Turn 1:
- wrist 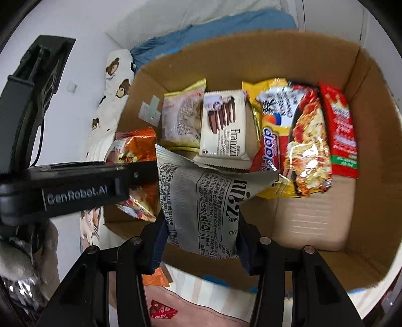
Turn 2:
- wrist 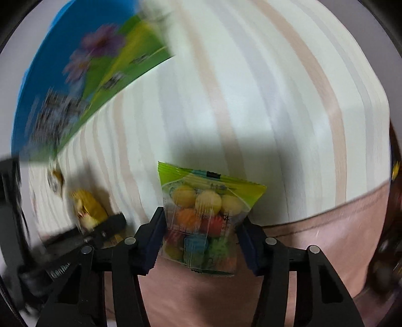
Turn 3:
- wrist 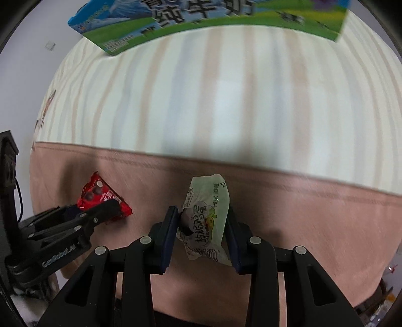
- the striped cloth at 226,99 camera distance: 128mm
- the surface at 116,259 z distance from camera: 62mm
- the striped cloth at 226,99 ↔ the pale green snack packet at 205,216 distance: 100mm
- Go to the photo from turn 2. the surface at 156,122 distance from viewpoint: 129mm
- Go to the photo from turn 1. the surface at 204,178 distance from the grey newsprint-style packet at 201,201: 13mm
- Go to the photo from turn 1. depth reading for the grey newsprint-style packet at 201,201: 83mm
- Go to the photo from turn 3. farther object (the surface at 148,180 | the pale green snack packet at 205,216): the surface at 148,180
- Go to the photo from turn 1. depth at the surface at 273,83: 170mm
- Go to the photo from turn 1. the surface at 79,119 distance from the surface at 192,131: 1224mm
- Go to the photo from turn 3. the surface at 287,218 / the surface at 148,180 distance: 138mm
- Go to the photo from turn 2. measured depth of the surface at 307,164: 91mm
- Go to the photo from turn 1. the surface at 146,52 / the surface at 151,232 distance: 1534mm
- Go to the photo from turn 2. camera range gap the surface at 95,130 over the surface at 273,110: 65mm
